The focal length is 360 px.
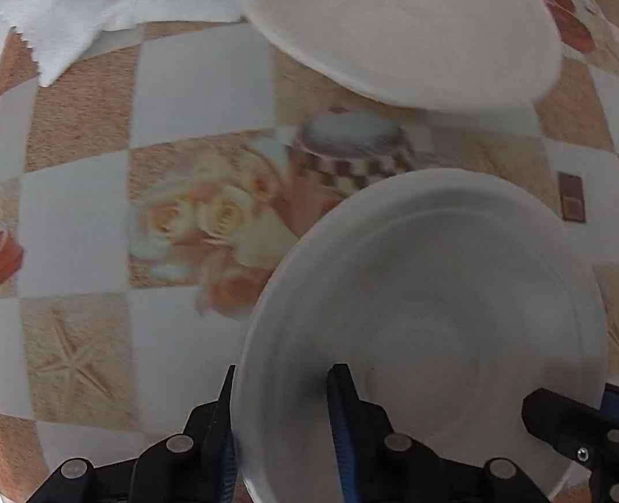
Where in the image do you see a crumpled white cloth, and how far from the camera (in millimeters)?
[94,15], 133 millimeters

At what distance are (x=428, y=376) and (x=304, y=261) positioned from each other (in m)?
0.079

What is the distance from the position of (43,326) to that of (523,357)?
210 millimetres

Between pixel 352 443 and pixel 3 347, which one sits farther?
pixel 3 347

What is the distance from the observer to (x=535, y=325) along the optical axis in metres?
0.115

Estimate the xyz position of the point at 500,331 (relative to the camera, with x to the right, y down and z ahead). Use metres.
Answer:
(0.076, 0.030, 0.124)

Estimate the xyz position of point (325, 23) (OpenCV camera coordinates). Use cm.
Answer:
(0.9, -10.8, 14.3)

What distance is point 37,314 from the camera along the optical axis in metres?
0.130

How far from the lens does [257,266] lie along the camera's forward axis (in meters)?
0.138

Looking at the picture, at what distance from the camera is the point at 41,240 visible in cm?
13.4

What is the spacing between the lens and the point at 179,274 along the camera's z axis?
0.447ft

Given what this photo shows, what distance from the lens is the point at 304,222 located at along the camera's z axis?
14.1 cm

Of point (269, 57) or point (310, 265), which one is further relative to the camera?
point (269, 57)

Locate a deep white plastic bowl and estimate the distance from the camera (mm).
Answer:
(428, 356), 131 mm

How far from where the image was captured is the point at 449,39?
0.147 m

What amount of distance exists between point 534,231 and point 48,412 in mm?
219

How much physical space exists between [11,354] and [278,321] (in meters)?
0.148

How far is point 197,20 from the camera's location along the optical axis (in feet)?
0.489

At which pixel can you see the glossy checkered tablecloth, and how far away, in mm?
(82, 217), 136 mm

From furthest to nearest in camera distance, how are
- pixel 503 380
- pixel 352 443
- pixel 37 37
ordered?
pixel 37 37 > pixel 503 380 > pixel 352 443

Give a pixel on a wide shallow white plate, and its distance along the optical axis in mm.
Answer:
(402, 10), 150 mm
